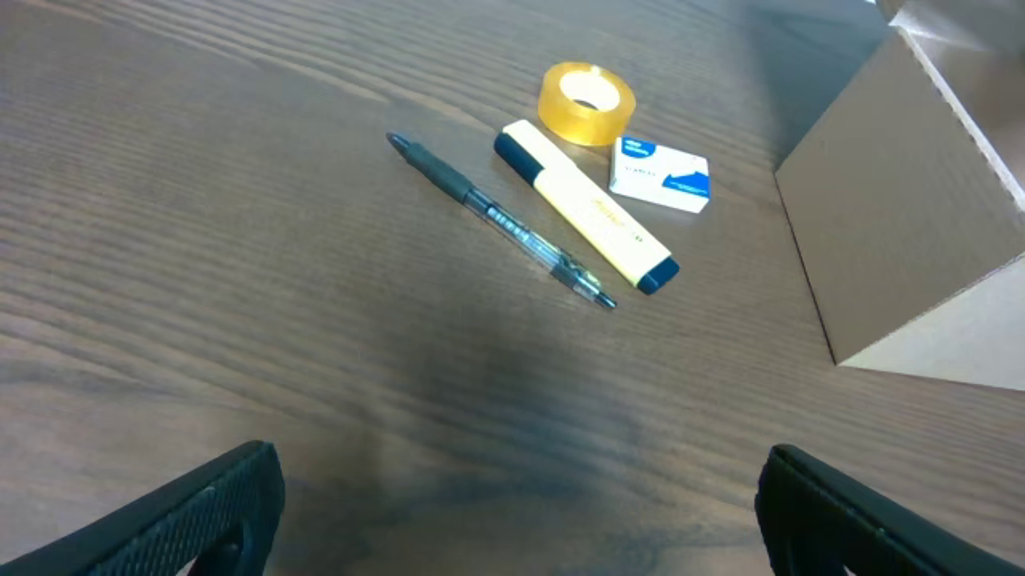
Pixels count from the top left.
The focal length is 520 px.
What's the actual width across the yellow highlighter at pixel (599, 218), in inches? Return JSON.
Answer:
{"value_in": 0.9}
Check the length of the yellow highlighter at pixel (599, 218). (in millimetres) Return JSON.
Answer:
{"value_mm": 116}
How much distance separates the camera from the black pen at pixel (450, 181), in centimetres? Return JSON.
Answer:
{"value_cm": 25.5}
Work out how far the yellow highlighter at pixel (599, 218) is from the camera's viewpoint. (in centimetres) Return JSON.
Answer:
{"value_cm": 25.5}
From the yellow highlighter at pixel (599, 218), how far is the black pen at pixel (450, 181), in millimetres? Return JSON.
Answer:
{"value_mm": 75}
